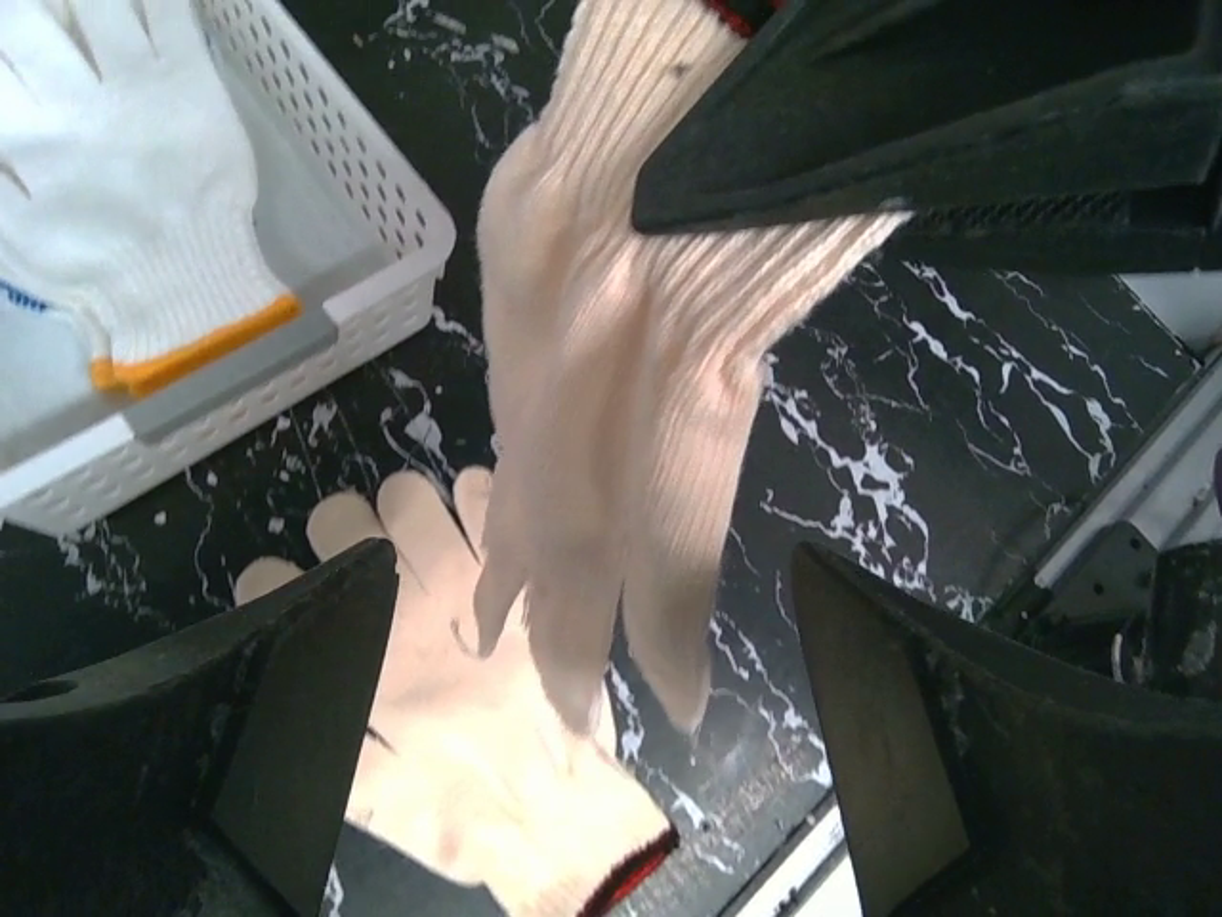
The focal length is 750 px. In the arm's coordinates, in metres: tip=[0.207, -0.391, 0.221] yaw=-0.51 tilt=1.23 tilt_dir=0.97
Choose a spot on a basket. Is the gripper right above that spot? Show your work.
Basket: pixel (354, 230)
Where the gripper would land: (564, 586)
Gap right in the image: about -0.082 m
Gap up in the image: about 0.212 m
Image right, in the arm's axes = (cos(yaw), sin(yaw)) = (cos(-0.51), sin(-0.51)) = (0.873, -0.488)
Image up, in the arm's axes = (-sin(yaw), cos(yaw)) = (0.488, 0.873)
Move = gap right * image right + gap up * image up = -0.082 * (0.873, -0.488) + 0.212 * (0.488, 0.873) = (0.032, 0.225) m
Target = tip + move = (0.207, -0.391) + (0.032, 0.225) = (0.239, -0.166) m
Distance to move = sqrt(0.032^2 + 0.225^2) = 0.227 m
Lined up (within 0.02 m)? 0.227 >= 0.02, so no
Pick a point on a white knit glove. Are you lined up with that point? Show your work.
White knit glove: pixel (631, 339)
Where the gripper would land: (564, 586)
Gap right in the image: about 0.001 m
Gap up in the image: about 0.035 m
Image right, in the arm's axes = (cos(yaw), sin(yaw)) = (cos(-0.51), sin(-0.51)) = (0.873, -0.488)
Image up, in the arm's axes = (-sin(yaw), cos(yaw)) = (0.488, 0.873)
Move = gap right * image right + gap up * image up = 0.001 * (0.873, -0.488) + 0.035 * (0.488, 0.873) = (0.018, 0.030) m
Target = tip + move = (0.207, -0.391) + (0.018, 0.030) = (0.225, -0.361) m
Distance to move = sqrt(0.018^2 + 0.030^2) = 0.035 m
Lined up (within 0.02 m)? 0.035 >= 0.02, so no
